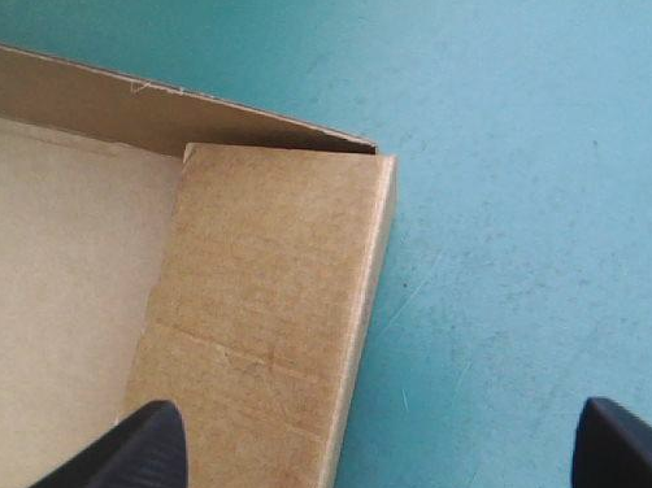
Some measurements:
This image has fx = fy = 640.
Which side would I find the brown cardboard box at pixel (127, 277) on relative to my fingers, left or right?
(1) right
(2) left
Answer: 2
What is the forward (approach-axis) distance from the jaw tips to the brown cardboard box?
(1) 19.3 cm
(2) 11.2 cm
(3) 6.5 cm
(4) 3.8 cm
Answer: 1
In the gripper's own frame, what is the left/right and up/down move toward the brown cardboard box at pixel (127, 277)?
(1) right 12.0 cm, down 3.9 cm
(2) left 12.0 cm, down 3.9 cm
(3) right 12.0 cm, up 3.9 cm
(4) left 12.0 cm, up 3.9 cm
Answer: 2
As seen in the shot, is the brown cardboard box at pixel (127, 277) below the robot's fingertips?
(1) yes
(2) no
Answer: 2
